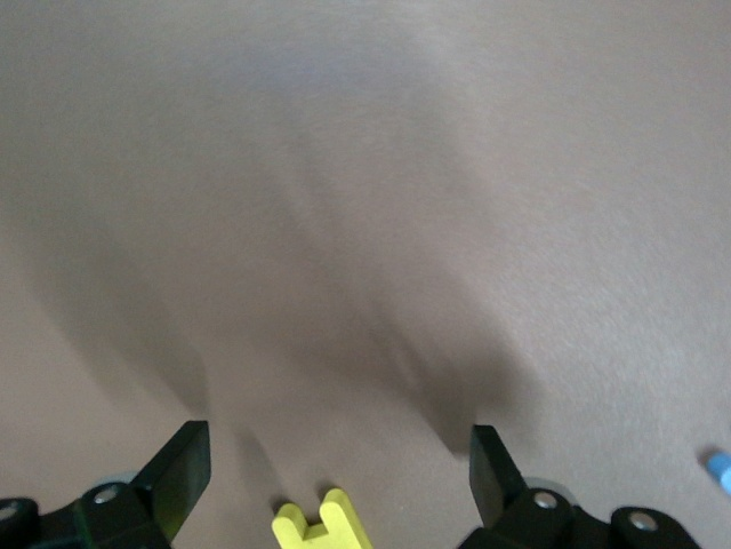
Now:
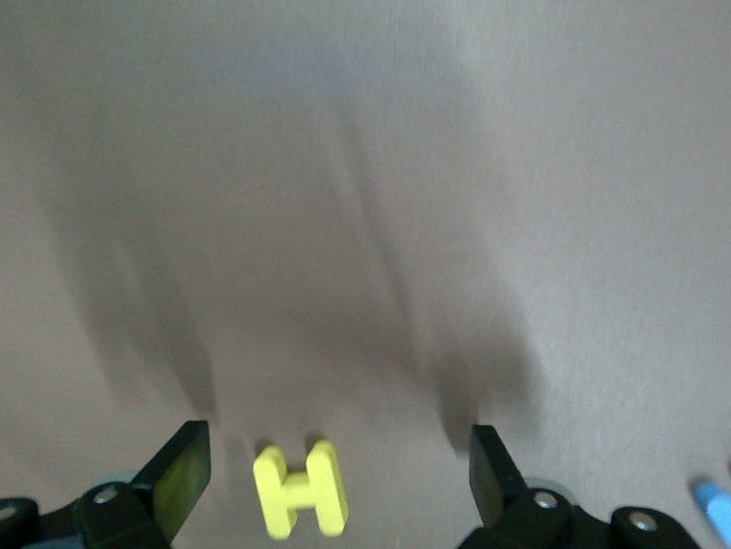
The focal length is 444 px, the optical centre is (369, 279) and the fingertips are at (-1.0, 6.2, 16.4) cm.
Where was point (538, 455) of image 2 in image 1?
[539, 459]
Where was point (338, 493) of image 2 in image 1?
[358, 538]
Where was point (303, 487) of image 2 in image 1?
[322, 538]
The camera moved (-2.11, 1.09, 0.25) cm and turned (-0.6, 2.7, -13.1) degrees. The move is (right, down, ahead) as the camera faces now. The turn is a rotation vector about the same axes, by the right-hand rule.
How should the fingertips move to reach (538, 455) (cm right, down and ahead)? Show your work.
Match in image 1: (539, 459)
Lens distortion: small
Without the rotation = (539, 459) rotated by (0.6, -2.7, 13.1) degrees = (471, 482)
Shift in x = 471 − 538 = -67 px
Pixels from centre = 471 − 369 = 102 px
Depth = (focal length × move right − pixels from centre × move ahead) ÷ shift = (444 × (-2.11) − 102 × 0.25) ÷ (-67) = (-936.84 − 25.5) ÷ (-67) = -962.34 ÷ (-67) = 14.4 cm
Right of the camera = (x − centre x) × depth ÷ focal length = (538 − 369) × 14.4 ÷ 444 = 5.5 cm
Down from the camera = (y − centre y) × depth ÷ focal length = (455 − 279) × 14.4 ÷ 444 = 5.7 cm
From the fingertips = (right, down, depth) − fingertips = (5.5, 5.7, 14.4) − (-1.0, 6.2, 16.4) = (6.5, -0.5, -2.0) cm
If I closed now, would that point be between the fingertips? no
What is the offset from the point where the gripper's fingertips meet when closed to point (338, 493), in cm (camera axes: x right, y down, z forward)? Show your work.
Match in image 1: (358, 538)
Lens distortion: small
Without the rotation = (358, 538) rotated by (0.6, -2.7, 13.1) degrees = (279, 522)
Shift in x = 279 − 338 = -59 px
Pixels from centre = 279 − 369 = -90 px
Depth = (focal length × move right − pixels from centre × move ahead) ÷ shift = (444 × (-2.11) − (-90) × 0.25) ÷ (-59) = (-936.84 − (-22.5)) ÷ (-59) = -914.34 ÷ (-59) = 15.5 cm
Right of the camera = (x − centre x) × depth ÷ focal length = (338 − 369) × 15.5 ÷ 444 = -1.1 cm
Down from the camera = (y − centre y) × depth ÷ focal length = (493 − 279) × 15.5 ÷ 444 = 7.5 cm
From the fingertips = (right, down, depth) − fingertips = (-1.1, 7.5, 15.5) − (-1.0, 6.2, 16.4) = (-0.1, 1.3, -0.9) cm
If I closed now, would that point be between the fingertips? maybe
